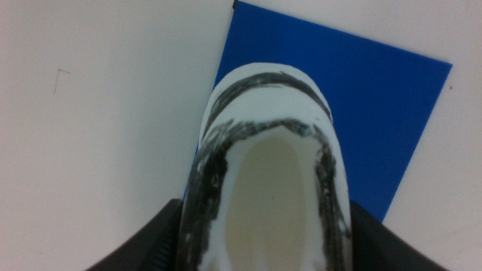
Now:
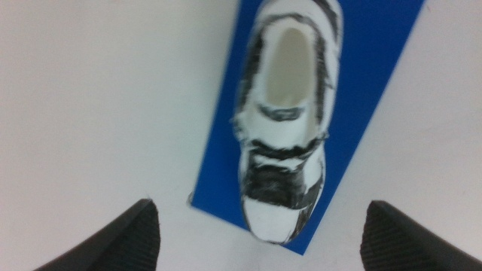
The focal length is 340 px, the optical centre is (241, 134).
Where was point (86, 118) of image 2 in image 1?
out of view
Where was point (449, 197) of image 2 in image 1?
out of view
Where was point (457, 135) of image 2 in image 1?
[458, 231]
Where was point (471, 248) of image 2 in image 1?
out of view
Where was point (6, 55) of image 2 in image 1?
out of view
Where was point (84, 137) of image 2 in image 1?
out of view
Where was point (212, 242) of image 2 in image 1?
out of view
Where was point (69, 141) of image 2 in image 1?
out of view
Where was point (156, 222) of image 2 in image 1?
on the gripper
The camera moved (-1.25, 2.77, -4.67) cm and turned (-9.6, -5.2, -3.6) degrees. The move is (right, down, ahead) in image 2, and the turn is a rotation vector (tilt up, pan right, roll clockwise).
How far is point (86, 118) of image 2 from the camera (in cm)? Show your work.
Match in image 1: out of view, so can't triangulate
Estimated depth ≈ 28.9 cm
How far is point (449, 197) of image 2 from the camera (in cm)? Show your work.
Match in image 1: out of view, so can't triangulate
Estimated depth ≈ 23.8 cm
